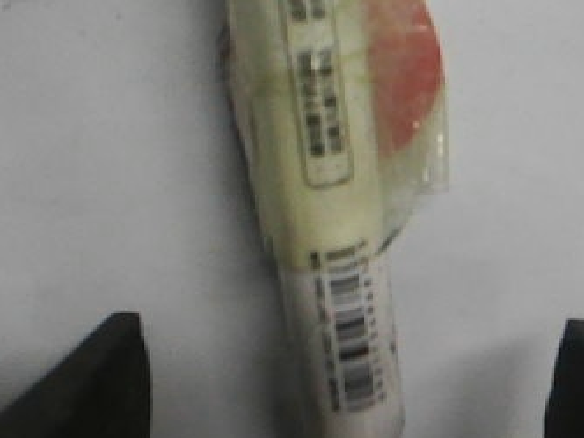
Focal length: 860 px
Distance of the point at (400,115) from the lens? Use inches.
~4.2 in
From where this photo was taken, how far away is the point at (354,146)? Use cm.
~10.0 cm
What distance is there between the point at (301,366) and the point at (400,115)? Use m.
~0.035 m
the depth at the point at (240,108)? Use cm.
~11.0 cm
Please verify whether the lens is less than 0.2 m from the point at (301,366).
yes
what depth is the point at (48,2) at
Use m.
~0.116 m
